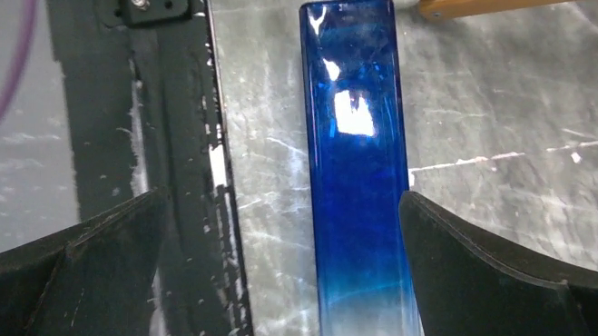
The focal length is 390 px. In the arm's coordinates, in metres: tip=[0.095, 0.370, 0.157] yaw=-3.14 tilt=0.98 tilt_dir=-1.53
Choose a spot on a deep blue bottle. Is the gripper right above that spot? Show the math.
Deep blue bottle: pixel (358, 163)
Going straight down, the gripper lands at: (302, 196)
Error right in the picture ≈ 0.038 m
Error up in the picture ≈ 0.020 m
Picture right, in the arm's axes = (cos(yaw), sin(yaw)) = (cos(-3.14), sin(-3.14)) = (-1.000, -0.002)
Picture up, in the arm's axes = (-sin(yaw), cos(yaw)) = (0.002, -1.000)
Move = error right * picture right + error up * picture up = 0.038 * (-1.000, -0.002) + 0.020 * (0.002, -1.000) = (-0.038, -0.020) m
Goal = tip + move = (0.095, 0.370) + (-0.038, -0.020) = (0.057, 0.350) m
Distance to move = sqrt((-0.038)^2 + (-0.020)^2) = 0.043 m
Lined up (within 0.02 m)? 0.043 >= 0.02, so no
